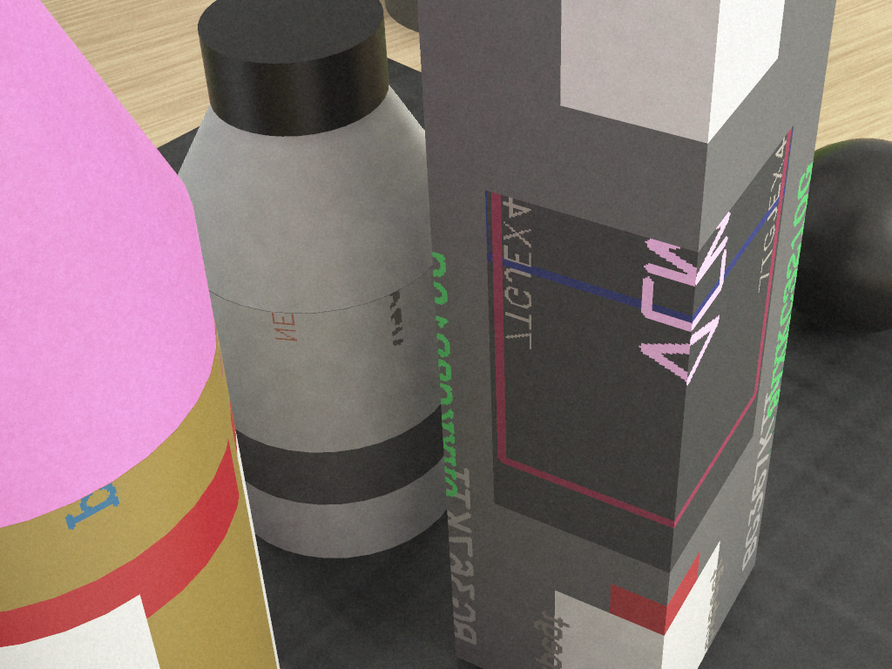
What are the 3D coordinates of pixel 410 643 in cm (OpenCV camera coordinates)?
(-0.6, 5.6, 25.9)

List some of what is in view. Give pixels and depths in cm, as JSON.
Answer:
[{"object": "bottle", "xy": [320, 273], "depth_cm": 23.2}]

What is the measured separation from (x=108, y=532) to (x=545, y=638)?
0.103m

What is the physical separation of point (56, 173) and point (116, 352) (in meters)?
0.019

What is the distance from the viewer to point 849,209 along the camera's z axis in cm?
29.4

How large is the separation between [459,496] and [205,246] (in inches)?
2.33

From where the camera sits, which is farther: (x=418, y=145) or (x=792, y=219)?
(x=418, y=145)

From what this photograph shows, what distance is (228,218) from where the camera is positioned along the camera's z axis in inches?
9.14

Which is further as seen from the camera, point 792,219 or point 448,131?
point 792,219

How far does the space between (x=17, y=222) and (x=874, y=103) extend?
31.3 centimetres

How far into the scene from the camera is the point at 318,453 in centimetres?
25.7

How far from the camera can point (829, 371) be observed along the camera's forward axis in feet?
1.021

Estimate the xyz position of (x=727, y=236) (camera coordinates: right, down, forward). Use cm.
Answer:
(3.6, -1.3, 18.3)

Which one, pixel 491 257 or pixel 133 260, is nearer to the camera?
pixel 133 260

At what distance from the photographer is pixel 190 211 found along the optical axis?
6.24 inches

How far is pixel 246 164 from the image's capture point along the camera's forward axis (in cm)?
22.9

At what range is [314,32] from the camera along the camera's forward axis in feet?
0.738

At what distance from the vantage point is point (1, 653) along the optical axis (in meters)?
0.158
